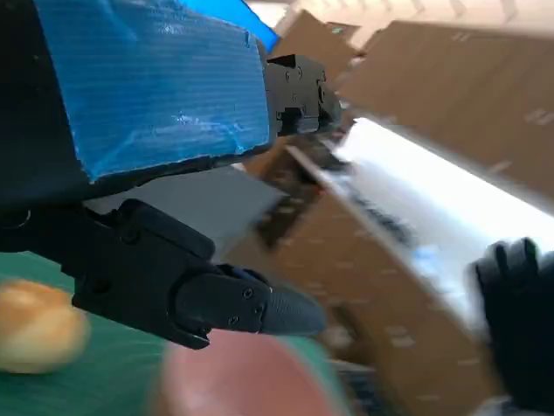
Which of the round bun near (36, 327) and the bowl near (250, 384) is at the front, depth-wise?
That would be the round bun.
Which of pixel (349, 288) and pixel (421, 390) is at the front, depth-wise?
That would be pixel (421, 390).
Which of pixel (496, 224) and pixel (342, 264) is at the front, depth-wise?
That would be pixel (496, 224).
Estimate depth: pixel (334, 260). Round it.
That's 2.4 meters.
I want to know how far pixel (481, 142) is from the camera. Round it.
Maybe 2.1 meters.
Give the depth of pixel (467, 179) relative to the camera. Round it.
The depth is 2.2 meters.
